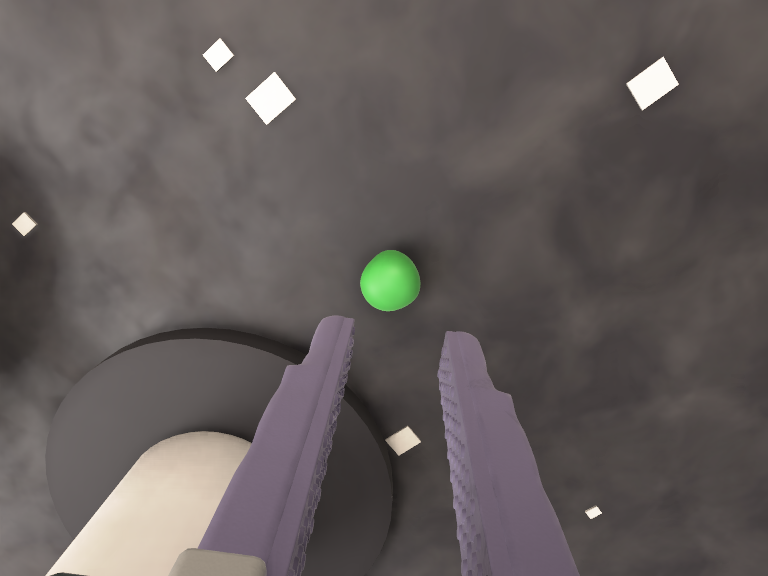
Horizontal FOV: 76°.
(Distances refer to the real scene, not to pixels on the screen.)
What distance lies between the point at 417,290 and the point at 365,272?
2.4 centimetres

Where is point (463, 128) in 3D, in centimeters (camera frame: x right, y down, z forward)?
(3.4, -6.9, 21.2)

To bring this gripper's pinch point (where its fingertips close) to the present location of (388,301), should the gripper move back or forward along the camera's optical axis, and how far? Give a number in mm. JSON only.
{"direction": "forward", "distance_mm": 47}

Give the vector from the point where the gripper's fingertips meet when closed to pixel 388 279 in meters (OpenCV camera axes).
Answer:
(-0.003, -0.023, 0.043)

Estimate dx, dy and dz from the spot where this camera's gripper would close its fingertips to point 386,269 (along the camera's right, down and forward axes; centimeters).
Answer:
(-0.3, -2.8, 4.4)

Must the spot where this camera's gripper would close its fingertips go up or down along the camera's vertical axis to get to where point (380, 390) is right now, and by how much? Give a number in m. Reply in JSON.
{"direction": "down", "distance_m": 0.033}

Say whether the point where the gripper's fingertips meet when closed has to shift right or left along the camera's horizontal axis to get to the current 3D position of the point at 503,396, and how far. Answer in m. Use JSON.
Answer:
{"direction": "right", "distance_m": 0.026}

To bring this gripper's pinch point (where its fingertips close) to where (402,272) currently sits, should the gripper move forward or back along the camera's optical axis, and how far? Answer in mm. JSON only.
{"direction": "forward", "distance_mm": 43}

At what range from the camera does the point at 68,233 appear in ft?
0.772

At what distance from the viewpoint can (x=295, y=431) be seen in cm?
10.1

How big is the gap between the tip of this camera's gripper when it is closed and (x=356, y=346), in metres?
0.083

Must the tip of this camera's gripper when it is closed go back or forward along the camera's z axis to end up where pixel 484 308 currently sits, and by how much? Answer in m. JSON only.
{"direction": "forward", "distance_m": 0.071}

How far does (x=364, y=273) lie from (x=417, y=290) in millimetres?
25

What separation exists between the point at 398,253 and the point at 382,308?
25 millimetres

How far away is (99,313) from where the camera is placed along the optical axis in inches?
9.77

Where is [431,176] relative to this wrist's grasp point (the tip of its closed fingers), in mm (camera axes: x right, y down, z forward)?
(17, -69, 52)

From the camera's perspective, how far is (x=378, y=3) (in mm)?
198

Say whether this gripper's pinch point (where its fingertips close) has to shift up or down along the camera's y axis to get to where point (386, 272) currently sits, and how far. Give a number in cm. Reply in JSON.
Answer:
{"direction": "up", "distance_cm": 2.6}

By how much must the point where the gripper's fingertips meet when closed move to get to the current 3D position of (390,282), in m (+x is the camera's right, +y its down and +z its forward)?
(-0.002, -0.022, 0.043)

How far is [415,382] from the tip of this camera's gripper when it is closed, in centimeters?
9.1
